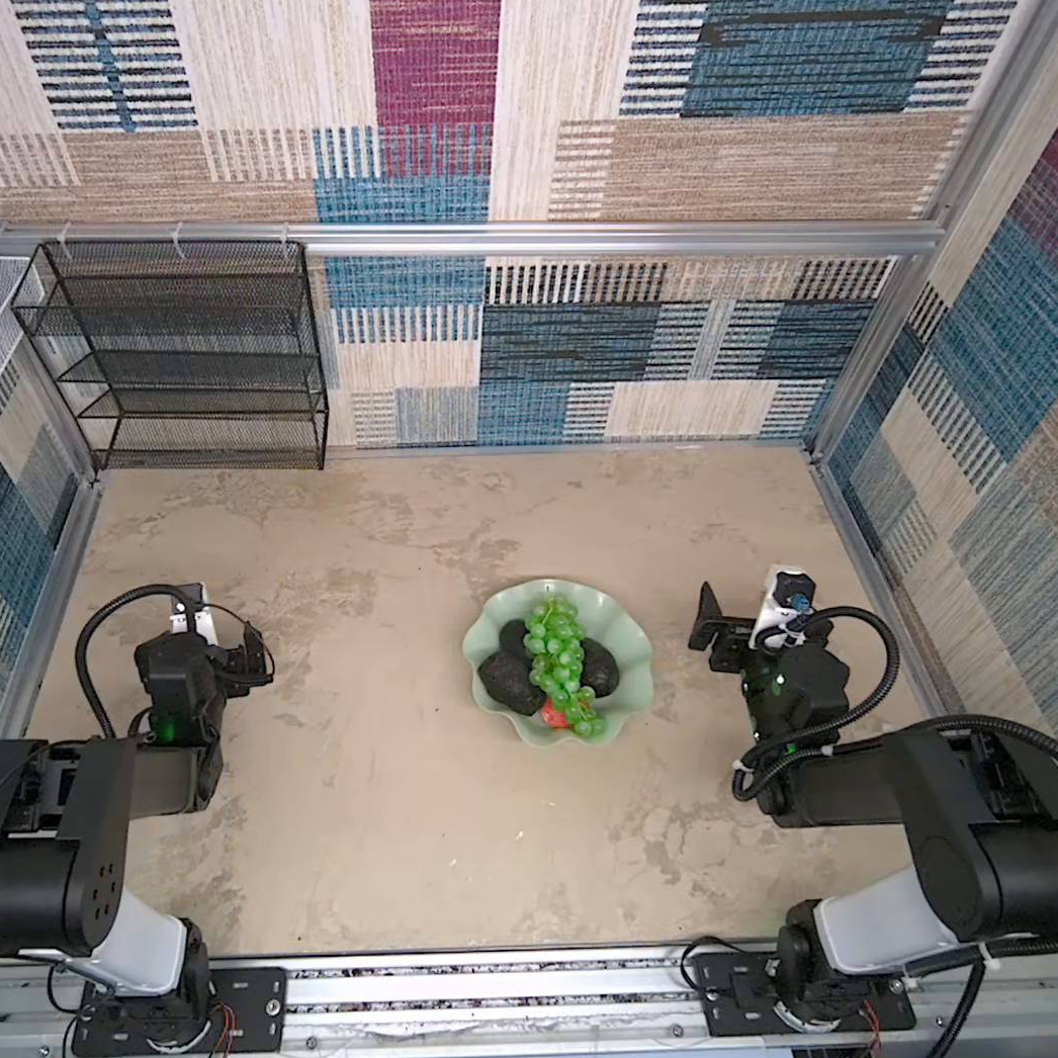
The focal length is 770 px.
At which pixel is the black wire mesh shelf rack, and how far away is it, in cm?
(168, 354), 112.3 cm
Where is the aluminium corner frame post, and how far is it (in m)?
(874, 366), 1.125 m
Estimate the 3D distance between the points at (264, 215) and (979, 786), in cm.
92.0
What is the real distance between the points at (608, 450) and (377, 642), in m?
0.503
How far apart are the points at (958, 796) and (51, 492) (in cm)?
116.4
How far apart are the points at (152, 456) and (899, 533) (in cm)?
113.5
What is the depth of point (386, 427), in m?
1.237
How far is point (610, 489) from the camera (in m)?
1.195
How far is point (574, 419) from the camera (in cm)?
123.9
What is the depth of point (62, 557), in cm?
116.8
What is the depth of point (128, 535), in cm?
114.3
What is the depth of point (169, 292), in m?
1.046
